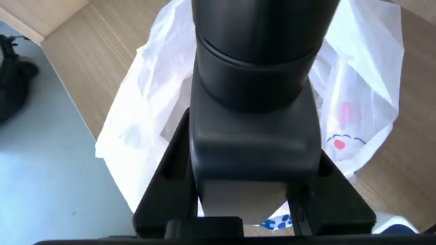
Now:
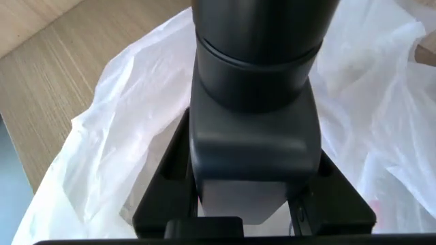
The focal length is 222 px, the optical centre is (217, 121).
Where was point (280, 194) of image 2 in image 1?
on the gripper
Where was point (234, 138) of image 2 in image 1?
on the gripper
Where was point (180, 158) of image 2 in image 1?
on the gripper
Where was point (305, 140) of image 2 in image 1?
on the gripper
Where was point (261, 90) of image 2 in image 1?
on the gripper
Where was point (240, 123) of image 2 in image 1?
on the gripper
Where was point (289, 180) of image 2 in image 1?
on the gripper
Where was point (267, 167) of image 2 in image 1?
on the gripper
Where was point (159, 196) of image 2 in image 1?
on the gripper
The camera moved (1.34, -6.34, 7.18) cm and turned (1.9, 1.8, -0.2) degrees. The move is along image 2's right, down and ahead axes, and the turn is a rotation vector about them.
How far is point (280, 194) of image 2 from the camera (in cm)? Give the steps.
Same point in image 1: it moves with the camera, so can't triangulate
Depth ≈ 8.2 cm
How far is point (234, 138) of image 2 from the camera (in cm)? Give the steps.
Same point in image 1: it moves with the camera, so can't triangulate
Depth ≈ 6.6 cm
